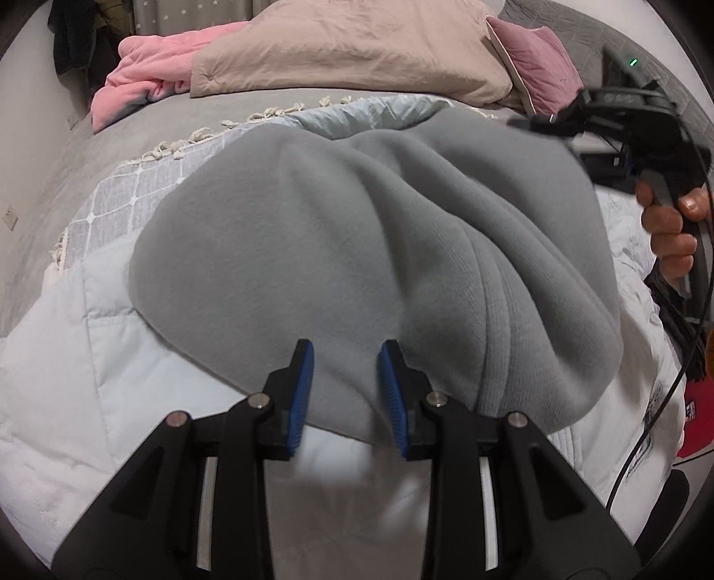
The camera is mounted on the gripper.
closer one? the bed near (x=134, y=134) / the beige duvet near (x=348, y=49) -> the bed
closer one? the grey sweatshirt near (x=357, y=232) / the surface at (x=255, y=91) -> the grey sweatshirt near (x=357, y=232)
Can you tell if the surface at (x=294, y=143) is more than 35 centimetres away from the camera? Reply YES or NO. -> NO
